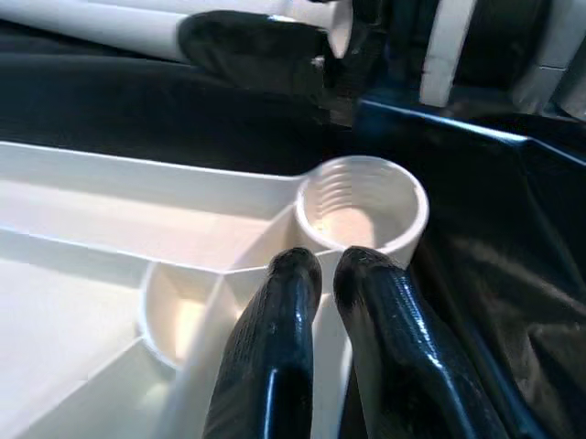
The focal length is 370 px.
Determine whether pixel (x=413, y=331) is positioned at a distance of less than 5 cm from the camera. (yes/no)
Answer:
No.
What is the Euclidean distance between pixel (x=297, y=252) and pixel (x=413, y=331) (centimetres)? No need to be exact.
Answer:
About 4 cm.
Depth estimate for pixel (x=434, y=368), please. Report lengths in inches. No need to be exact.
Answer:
About 2 in.
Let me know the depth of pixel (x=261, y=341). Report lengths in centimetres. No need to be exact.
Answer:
About 6 cm.
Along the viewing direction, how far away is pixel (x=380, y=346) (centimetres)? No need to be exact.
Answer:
About 6 cm.
